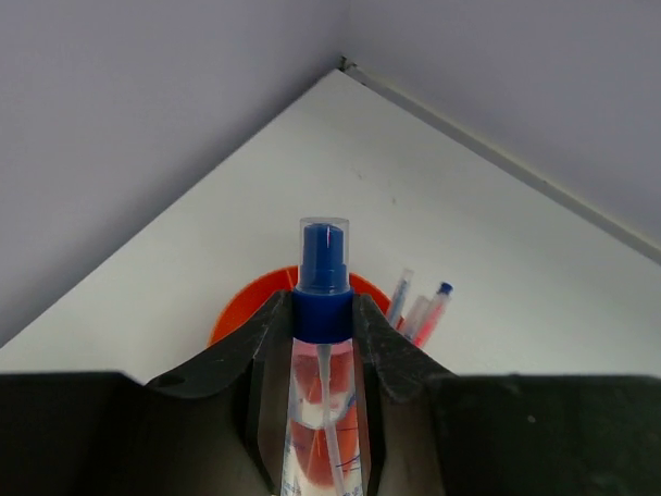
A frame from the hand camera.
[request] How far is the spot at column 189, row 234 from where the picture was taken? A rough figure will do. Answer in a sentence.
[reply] From the lens, the spot at column 189, row 234 is about 17 inches away.
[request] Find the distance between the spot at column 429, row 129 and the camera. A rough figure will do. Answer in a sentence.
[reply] From the lens, the spot at column 429, row 129 is about 22 inches away.
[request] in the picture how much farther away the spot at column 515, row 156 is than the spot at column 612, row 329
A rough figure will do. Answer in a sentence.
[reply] Compared with the spot at column 612, row 329, the spot at column 515, row 156 is farther from the lens by 5 inches.
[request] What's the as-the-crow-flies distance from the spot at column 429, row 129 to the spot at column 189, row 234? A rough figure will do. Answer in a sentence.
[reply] Measured in 3D, the distance from the spot at column 429, row 129 to the spot at column 189, row 234 is 13 inches.
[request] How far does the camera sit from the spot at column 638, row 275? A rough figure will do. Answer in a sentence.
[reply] Measured from the camera, the spot at column 638, row 275 is 19 inches away.
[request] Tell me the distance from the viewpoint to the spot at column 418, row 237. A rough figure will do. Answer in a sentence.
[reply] Judging by eye, the spot at column 418, row 237 is 19 inches from the camera.
